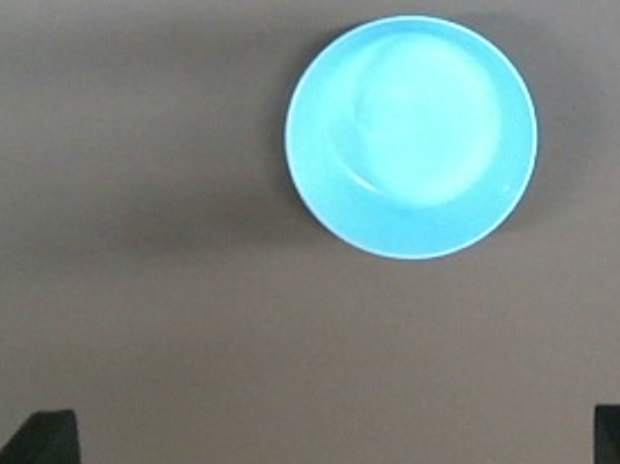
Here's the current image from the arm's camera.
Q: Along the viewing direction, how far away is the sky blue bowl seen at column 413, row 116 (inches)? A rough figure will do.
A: 18
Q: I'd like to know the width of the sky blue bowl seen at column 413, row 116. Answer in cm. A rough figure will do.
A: 12
